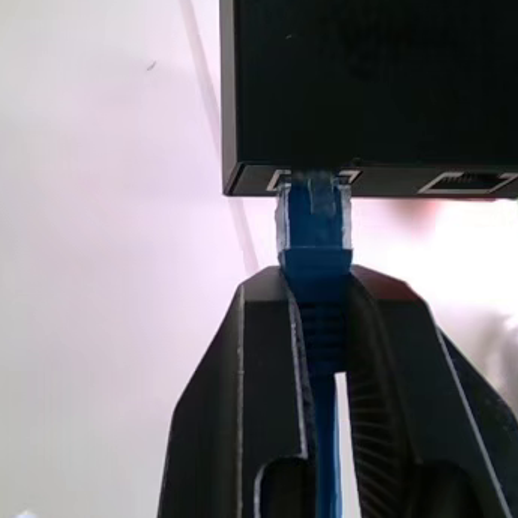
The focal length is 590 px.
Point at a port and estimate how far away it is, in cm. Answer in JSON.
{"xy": [454, 182], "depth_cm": 10.0}
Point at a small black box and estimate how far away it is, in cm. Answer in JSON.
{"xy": [391, 51], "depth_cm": 9.5}
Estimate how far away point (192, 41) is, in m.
0.253
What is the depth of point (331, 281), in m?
0.093
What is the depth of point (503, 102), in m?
0.095
